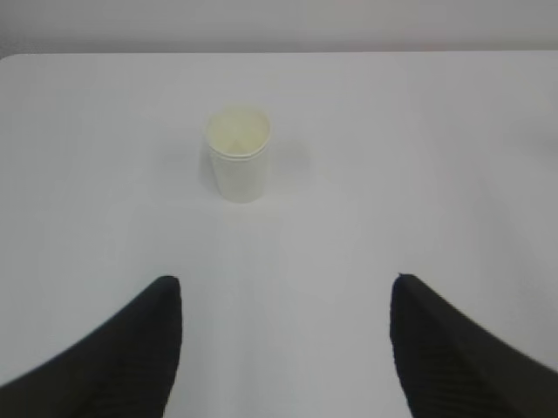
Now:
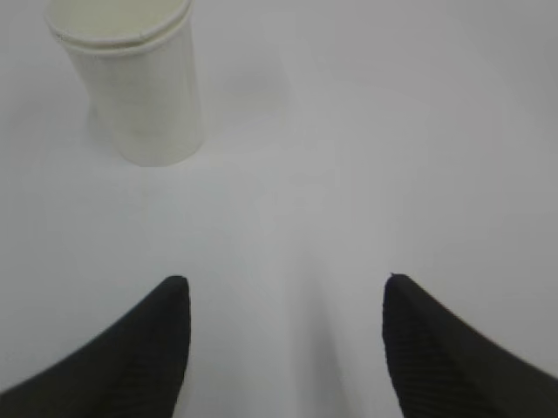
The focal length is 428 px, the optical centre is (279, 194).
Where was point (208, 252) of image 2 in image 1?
[265, 254]
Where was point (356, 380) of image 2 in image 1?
[329, 320]
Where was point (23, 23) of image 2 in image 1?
[152, 93]
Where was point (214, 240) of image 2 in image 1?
[268, 249]
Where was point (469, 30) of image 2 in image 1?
[429, 131]
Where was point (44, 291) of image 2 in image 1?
[187, 264]
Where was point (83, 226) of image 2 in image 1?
[202, 233]
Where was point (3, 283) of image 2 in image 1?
[167, 258]
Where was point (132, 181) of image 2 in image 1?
[226, 211]
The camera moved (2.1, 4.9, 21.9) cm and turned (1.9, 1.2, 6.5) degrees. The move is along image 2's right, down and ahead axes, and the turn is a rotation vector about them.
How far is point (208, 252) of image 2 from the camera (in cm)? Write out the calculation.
Same point in image 1: (265, 254)
Lens distortion: small
With the camera's turn undone = (265, 254) rotated by (-1.9, -1.2, -6.5) degrees = (264, 270)
Disparity in x = 264 - 208 = 56 px
Pixels from centre = 264 - 279 = -15 px
Depth = (focal length × move right - pixels from centre × move ahead) / disparity = (428 × 2.1 - (-15) × 21.9) / 56 = (898.8 - (-328.5)) / 56 = 1227.3 / 56 = 21.9 cm
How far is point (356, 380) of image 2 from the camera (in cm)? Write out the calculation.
Same point in image 1: (329, 320)
Lens distortion: small
With the camera's turn undone = (329, 320) rotated by (-1.9, -1.2, -6.5) degrees = (335, 329)
Disparity in y = 329 - 380 = -51 px
Pixels from centre = 329 - 194 = 135 px
Depth = (focal length × move down - pixels from centre × move ahead) / disparity = (428 × 4.9 - 135 × 21.9) / (-51) = (2097.2 - 2956.5) / (-51) = -859.3 / (-51) = 16.8 cm
